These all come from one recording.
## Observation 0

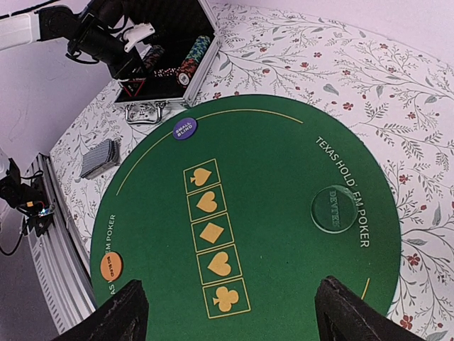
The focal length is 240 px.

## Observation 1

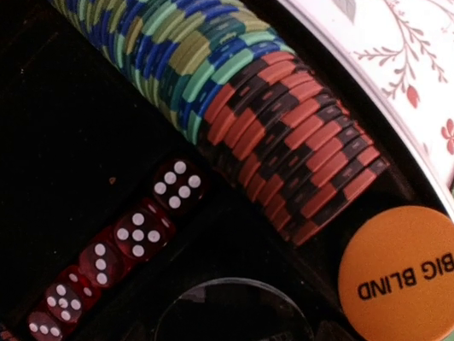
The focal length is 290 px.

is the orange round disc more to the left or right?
Right.
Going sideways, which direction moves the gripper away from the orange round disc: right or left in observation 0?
Right.
